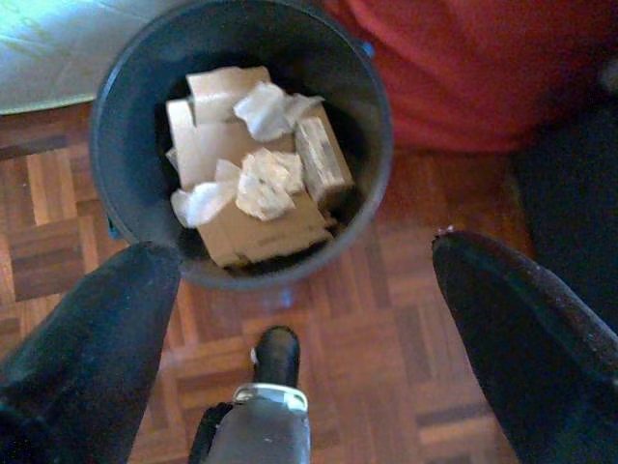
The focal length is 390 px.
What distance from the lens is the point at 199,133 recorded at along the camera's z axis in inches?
19.03

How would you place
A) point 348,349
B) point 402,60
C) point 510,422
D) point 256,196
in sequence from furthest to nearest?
point 348,349
point 256,196
point 402,60
point 510,422

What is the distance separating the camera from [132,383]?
7.6 centimetres

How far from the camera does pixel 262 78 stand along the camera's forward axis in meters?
0.481

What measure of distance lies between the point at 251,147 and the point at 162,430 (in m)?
0.488

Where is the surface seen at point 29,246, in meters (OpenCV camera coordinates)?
(-0.483, 0.031, 0.676)

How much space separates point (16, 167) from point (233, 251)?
1.635 feet

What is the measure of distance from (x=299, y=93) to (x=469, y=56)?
0.201 m

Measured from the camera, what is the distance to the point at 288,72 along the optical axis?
1.546 feet

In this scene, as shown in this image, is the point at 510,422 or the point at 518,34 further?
the point at 518,34

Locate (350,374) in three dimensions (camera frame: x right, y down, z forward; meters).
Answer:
(0.069, 0.238, 0.633)

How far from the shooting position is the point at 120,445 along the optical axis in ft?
0.238

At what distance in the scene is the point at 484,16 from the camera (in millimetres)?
350

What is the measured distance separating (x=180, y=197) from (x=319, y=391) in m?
0.380

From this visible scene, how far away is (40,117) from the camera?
2.259ft

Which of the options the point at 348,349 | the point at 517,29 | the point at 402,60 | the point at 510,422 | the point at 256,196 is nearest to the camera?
the point at 510,422

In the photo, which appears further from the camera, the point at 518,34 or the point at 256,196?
the point at 256,196

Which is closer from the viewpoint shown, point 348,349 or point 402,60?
point 402,60

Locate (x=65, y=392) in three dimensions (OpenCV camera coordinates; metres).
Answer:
(-0.035, 0.024, 0.056)

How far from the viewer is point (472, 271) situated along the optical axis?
84 millimetres

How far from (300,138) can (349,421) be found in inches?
17.81

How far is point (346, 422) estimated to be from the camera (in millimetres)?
629

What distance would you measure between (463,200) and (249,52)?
1.357 ft
